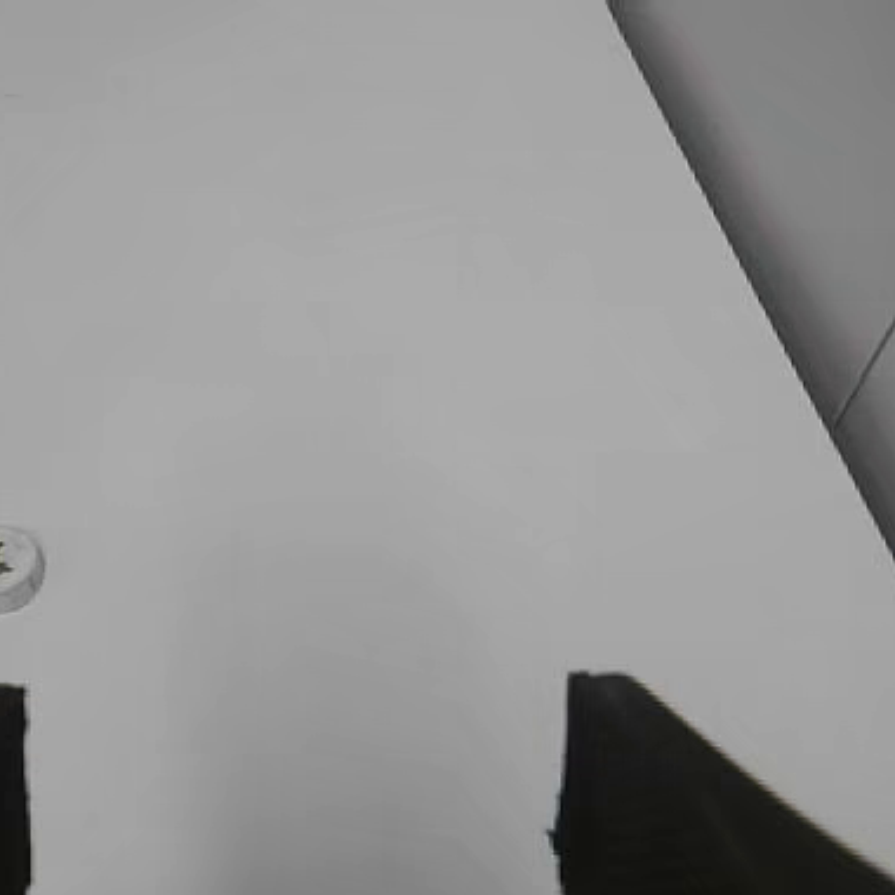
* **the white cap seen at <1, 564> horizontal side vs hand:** left
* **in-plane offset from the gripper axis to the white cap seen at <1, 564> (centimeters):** left by 9.8 / down by 10.4
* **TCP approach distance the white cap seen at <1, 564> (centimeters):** 25.8
